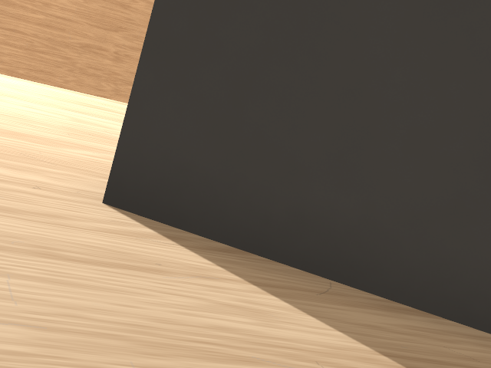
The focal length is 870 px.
[INFO] true distance the spot at pixel [8, 4] to the spot at pixel [442, 195] (metres): 2.85
[INFO] distance camera to the spot at pixel [99, 116] (metres): 0.72
[INFO] the spot at pixel [374, 3] range from camera (metres): 0.41
[INFO] closer to viewer the spot at pixel [442, 195] vs the spot at pixel [8, 4]: spot at pixel [442, 195]
